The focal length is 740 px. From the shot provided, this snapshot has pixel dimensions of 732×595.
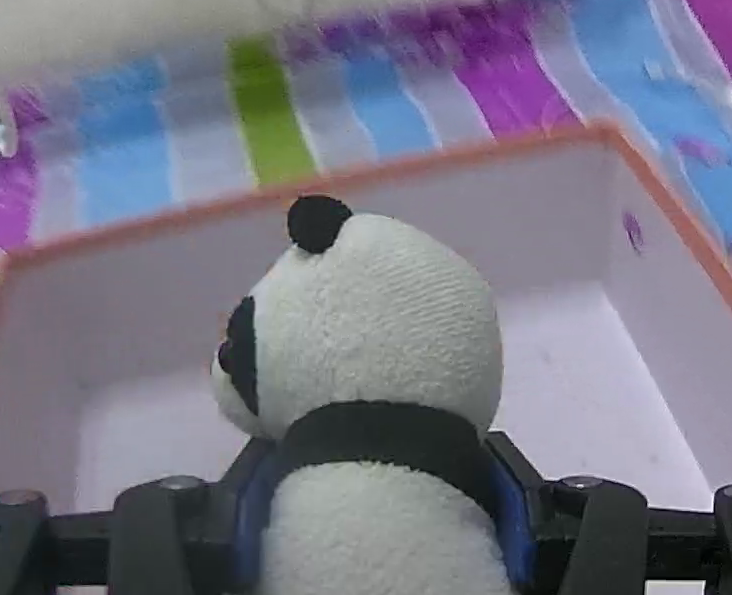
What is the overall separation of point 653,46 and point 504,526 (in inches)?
24.17

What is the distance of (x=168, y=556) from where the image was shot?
7.6cm

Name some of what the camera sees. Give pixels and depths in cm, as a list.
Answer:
- plush panda (363,356): 12.2 cm

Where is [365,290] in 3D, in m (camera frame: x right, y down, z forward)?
(0.000, -0.001, 0.126)

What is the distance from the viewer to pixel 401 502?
100 mm

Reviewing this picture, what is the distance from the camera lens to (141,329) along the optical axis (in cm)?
41.4

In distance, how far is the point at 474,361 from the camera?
0.127 metres

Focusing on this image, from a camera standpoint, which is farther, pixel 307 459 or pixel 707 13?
pixel 707 13

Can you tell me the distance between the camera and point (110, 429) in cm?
41.9

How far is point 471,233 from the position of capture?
16.05 inches

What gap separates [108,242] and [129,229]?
14 millimetres

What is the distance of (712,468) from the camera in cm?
33.3

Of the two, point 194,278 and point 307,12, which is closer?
point 194,278

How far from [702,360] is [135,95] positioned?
0.502 m

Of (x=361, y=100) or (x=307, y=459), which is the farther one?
(x=361, y=100)

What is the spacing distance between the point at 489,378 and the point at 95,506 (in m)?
0.323

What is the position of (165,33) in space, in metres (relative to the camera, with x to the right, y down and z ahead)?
(-0.183, -0.238, 0.626)

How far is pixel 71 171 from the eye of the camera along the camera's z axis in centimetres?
58.8
